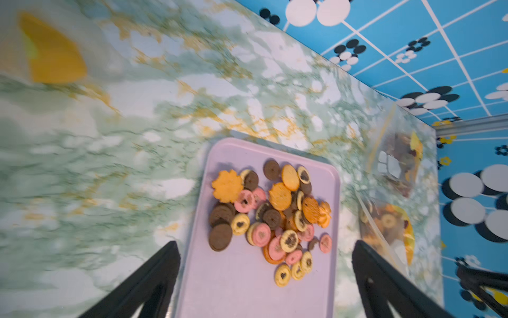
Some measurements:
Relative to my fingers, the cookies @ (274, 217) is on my right.
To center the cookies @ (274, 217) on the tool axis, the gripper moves 20mm to the right and 129mm down.
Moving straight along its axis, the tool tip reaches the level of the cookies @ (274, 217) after 145mm.
